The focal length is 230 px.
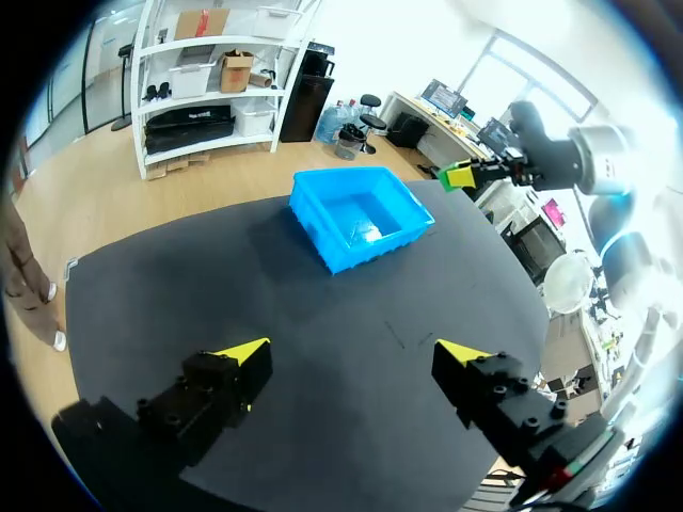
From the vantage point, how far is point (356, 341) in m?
0.29

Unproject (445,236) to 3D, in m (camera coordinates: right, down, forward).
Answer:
(0.239, -0.063, 0.536)

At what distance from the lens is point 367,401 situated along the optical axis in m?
0.24

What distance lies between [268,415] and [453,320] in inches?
13.71

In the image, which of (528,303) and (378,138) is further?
(378,138)

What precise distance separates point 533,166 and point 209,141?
178.3cm

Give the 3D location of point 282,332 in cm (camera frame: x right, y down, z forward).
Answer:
(-8.7, 8.9, 26.3)

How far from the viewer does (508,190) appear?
7.890 ft

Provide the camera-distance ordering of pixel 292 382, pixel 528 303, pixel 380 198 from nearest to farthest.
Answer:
pixel 292 382, pixel 380 198, pixel 528 303

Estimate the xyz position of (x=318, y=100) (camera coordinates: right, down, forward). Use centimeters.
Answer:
(-28.5, -138.4, 156.7)

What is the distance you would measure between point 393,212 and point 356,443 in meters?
0.43

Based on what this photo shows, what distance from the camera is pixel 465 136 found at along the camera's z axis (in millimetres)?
2123

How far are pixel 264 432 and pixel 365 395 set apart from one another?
0.14 metres

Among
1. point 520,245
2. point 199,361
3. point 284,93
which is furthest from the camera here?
point 520,245

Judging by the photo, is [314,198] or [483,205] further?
[483,205]

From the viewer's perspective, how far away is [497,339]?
0.41m

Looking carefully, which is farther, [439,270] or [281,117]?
[281,117]

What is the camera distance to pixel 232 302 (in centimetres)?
25.7

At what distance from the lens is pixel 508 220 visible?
81.79 inches

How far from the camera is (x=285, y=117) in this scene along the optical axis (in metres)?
1.57

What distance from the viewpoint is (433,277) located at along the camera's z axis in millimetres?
430

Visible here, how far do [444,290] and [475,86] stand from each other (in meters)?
3.70

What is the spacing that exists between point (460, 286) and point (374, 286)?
8.82 inches
